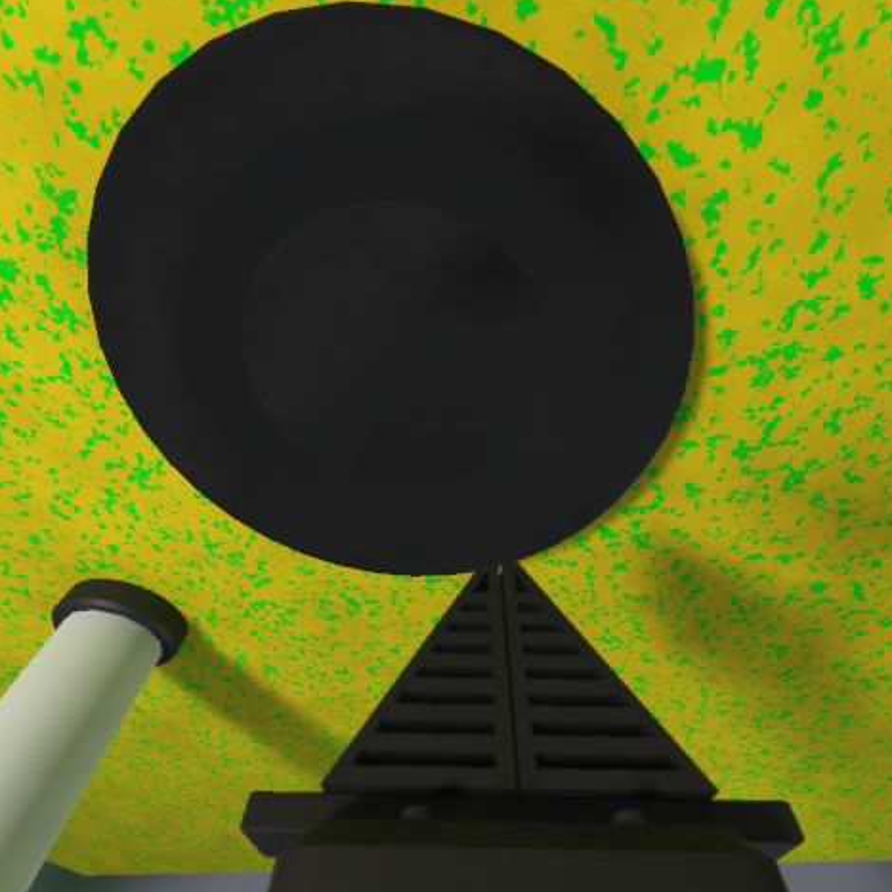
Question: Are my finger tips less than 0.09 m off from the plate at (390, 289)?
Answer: No.

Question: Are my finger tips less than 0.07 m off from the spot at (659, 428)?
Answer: No.

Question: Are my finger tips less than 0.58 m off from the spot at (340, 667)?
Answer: Yes.

